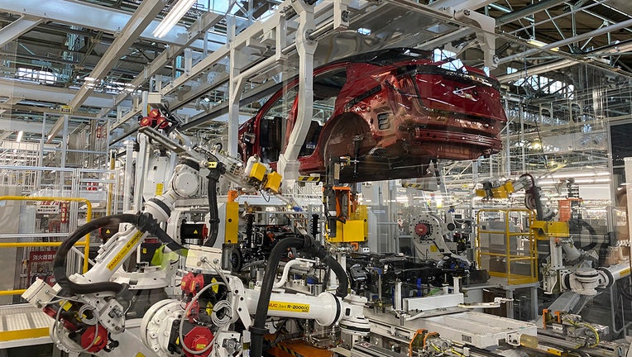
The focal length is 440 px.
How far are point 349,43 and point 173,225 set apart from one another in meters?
2.53

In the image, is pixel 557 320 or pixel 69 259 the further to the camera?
pixel 69 259

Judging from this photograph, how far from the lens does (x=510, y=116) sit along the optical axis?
4.82 metres

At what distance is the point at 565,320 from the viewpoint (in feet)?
14.4

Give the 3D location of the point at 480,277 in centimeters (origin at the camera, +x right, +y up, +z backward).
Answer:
(255, -154, -682)

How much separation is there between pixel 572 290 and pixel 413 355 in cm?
222

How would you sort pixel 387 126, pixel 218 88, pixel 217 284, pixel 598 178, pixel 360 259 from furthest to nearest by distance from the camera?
pixel 218 88
pixel 360 259
pixel 598 178
pixel 387 126
pixel 217 284

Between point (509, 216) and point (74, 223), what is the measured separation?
21.9 ft

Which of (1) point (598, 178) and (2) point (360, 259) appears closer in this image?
(1) point (598, 178)

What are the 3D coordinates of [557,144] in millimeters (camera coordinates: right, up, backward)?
(2693, 383, -4898)

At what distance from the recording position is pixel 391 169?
5473 millimetres

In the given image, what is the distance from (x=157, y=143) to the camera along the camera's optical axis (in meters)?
4.46

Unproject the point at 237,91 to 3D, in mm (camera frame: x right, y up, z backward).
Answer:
(-863, 954, -4793)

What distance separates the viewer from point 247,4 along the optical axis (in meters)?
5.64

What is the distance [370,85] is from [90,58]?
319 inches

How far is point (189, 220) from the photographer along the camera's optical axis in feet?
15.4

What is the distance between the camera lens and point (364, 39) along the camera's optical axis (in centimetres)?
427

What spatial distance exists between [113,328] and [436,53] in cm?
352

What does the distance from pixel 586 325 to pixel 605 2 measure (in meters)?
4.84

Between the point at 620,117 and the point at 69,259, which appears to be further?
the point at 69,259

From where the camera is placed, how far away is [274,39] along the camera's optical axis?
4180 mm

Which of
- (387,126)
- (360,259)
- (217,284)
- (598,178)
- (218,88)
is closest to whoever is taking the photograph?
(217,284)

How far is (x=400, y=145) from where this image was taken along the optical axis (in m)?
4.04
